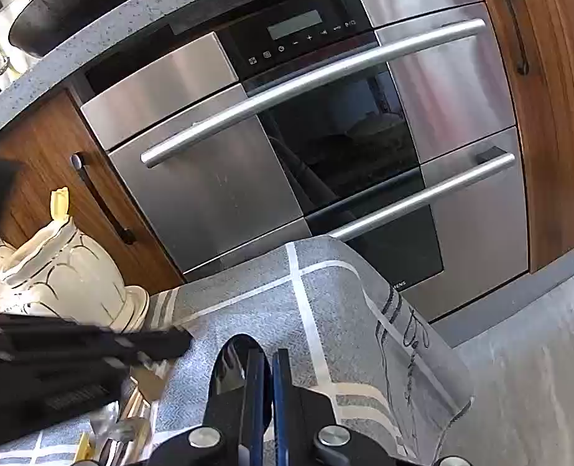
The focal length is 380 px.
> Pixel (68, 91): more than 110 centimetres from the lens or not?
nope
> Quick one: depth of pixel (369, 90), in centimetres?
Estimated at 48.8 centimetres.
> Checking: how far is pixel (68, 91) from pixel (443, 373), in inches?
Best guess: 22.8 inches.
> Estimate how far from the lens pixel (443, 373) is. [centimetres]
37.7 centimetres or so.
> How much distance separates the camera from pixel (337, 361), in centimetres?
It's about 20.2 centimetres away.
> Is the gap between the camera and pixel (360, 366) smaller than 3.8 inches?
nope
